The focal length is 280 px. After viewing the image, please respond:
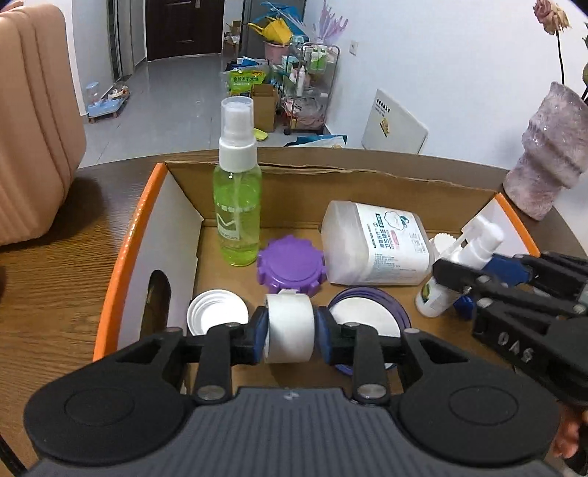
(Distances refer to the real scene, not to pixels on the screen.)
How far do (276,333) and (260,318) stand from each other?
1.4 centimetres

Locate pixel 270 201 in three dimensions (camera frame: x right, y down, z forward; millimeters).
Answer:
(-18, -35, 221)

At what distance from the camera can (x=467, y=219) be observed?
0.862 ft

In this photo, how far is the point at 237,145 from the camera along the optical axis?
0.463 ft

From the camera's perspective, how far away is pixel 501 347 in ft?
0.303

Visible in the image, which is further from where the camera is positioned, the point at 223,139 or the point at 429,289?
the point at 429,289

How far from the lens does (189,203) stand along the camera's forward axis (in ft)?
0.696

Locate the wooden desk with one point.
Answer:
(55, 286)

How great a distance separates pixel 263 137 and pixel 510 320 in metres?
1.838

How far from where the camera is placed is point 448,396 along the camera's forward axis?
0.050 meters

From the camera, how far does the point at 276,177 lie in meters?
0.205

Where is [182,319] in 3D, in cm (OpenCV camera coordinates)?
(-7.4, 5.0, 17.0)

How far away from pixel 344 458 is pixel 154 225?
0.535 feet

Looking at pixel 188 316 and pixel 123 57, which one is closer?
pixel 188 316

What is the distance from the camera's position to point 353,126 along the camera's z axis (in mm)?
1418

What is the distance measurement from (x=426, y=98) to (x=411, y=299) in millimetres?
961

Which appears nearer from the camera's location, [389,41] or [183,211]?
[183,211]

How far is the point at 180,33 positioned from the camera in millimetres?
2910
